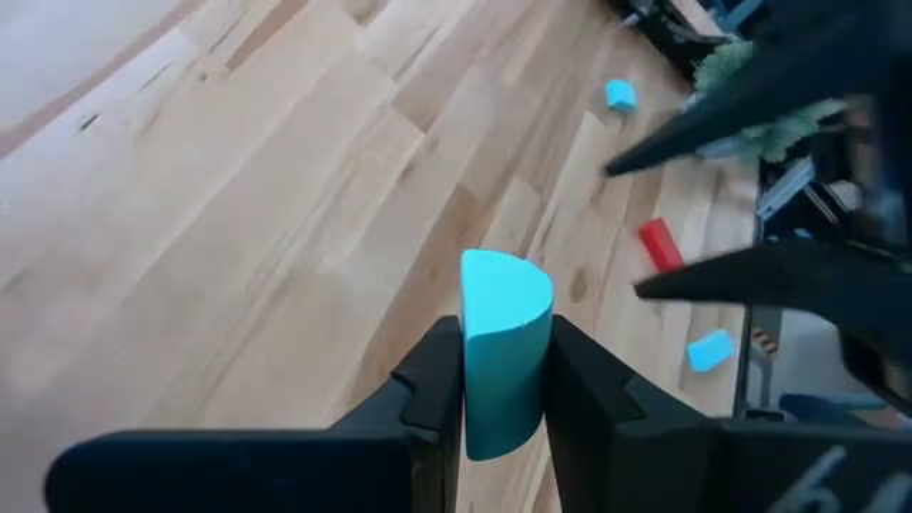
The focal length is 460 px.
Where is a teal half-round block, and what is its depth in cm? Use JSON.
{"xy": [506, 346], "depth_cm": 8.9}
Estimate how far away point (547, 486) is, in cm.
36.0
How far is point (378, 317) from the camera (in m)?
0.32
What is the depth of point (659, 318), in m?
0.48
